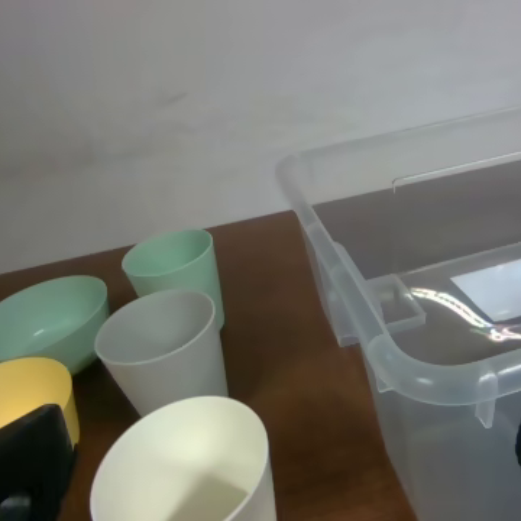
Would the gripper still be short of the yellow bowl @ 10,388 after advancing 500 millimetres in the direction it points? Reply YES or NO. NO
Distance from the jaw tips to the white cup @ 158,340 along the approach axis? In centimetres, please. roughly 20.2 centimetres
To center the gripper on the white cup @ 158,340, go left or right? left
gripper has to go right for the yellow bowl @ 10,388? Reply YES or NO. NO
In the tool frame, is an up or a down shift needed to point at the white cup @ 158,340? down
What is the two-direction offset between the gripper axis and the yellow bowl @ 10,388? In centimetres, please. left: 21.1 centimetres, down: 16.1 centimetres
